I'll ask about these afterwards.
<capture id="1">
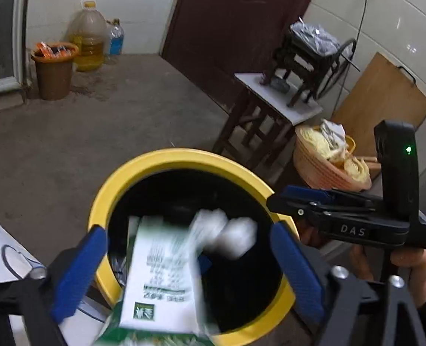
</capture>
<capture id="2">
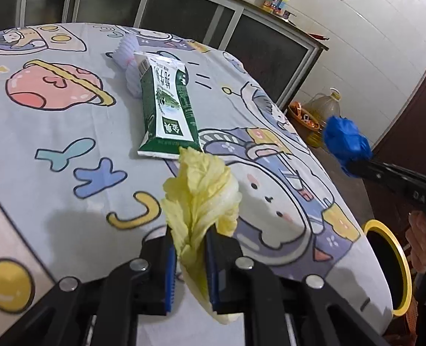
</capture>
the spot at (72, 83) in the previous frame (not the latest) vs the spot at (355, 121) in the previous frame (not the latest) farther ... The spot at (72, 83) in the previous frame (not the latest)
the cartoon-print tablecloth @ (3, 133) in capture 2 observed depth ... 7 inches
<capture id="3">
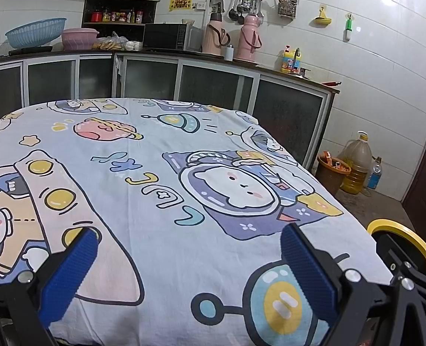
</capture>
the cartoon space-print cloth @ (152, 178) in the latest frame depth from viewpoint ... 14 inches
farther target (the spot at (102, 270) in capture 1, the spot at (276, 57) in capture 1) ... The spot at (276, 57) in capture 1
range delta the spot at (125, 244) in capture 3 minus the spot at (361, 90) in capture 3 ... -53 inches
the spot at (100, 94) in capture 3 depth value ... 68 inches
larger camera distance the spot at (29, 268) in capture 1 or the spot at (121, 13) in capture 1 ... The spot at (121, 13) in capture 1
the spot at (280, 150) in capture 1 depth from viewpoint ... 47 inches
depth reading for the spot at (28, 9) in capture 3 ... 43 inches
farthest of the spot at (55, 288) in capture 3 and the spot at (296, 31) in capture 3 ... The spot at (296, 31) in capture 3
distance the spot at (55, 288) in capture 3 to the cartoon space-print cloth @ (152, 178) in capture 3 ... 12 inches
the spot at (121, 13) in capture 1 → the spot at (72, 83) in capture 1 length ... 28 inches
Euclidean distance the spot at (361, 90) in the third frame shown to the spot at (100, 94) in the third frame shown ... 89 inches
